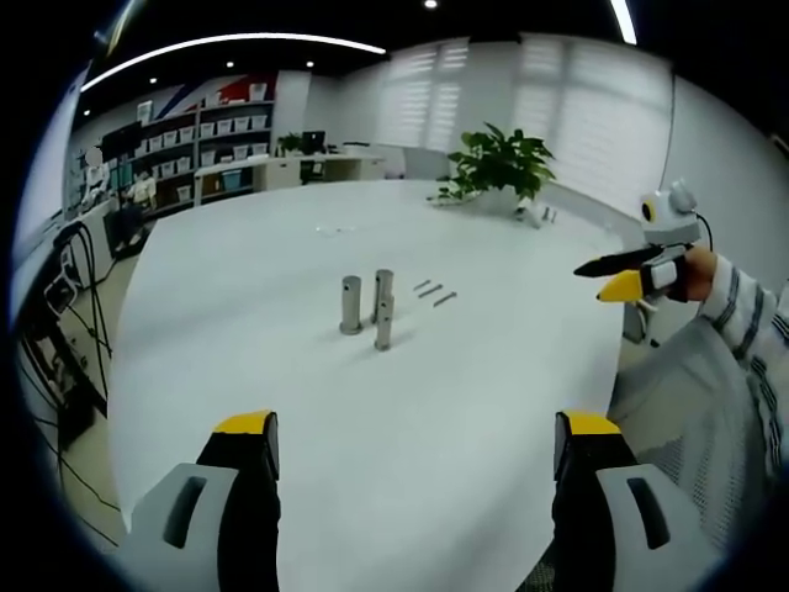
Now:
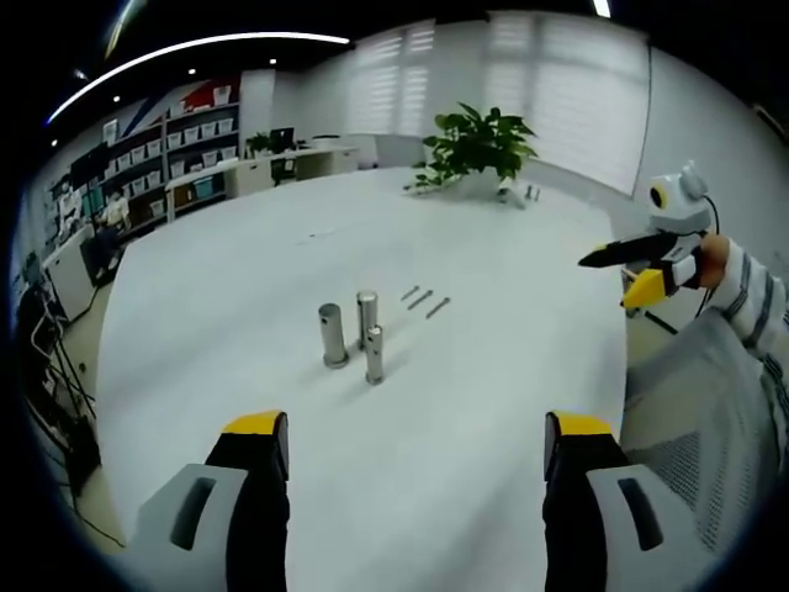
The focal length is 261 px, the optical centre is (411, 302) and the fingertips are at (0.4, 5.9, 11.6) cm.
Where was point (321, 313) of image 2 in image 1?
[344, 282]
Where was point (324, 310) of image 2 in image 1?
[347, 279]
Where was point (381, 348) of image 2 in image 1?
[391, 318]
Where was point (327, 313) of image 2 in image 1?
[349, 282]
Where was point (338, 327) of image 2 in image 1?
[356, 298]
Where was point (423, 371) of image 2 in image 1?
[426, 346]
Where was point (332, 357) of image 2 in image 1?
[347, 324]
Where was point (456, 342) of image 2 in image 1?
[459, 328]
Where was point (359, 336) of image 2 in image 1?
[373, 311]
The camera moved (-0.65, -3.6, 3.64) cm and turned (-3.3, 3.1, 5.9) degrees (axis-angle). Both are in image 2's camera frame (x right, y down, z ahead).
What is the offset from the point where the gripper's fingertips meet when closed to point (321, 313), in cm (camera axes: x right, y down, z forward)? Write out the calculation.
Match in image 1: (344, 282)
Lens distortion: small
Without the rotation = (344, 282) rotated by (3.3, -3.1, -5.9) degrees = (326, 274)
Shift in y = 274 - 313 = -39 px
Pixels from centre = 274 - 302 = -28 px
Depth = (focal length × move down - pixels from centre × move ahead) / shift = (261 × (-3.6) - (-28) × 3.64) / (-39) = (-939.6 - (-101.92)) / (-39) = -837.68 / (-39) = 21.5 cm
Right of the camera ≈ -7.8 cm
Down from the camera ≈ 1.0 cm
From the fingertips = (right, down, depth) - fingertips = (-7.8, 1.0, 21.5) - (0.4, 5.9, 11.6) = (-8.2, -4.9, 9.9) cm
Is that point where the fingertips would close? no
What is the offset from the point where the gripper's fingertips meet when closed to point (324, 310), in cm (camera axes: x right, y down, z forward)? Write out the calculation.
Match in image 1: (347, 279)
Lens distortion: small
Without the rotation = (347, 279) rotated by (3.3, -3.1, -5.9) degrees = (329, 271)
Shift in y = 271 - 310 = -39 px
Pixels from centre = 271 - 302 = -31 px
Depth = (focal length × move down - pixels from centre × move ahead) / shift = (261 × (-3.6) - (-31) × 3.64) / (-39) = (-939.6 - (-112.84)) / (-39) = -826.76 / (-39) = 21.2 cm
Right of the camera ≈ -7.3 cm
Down from the camera ≈ 0.7 cm
From the fingertips = (right, down, depth) - fingertips = (-7.3, 0.7, 21.2) - (0.4, 5.9, 11.6) = (-7.7, -5.2, 9.6) cm
Is that point where the fingertips would close? no
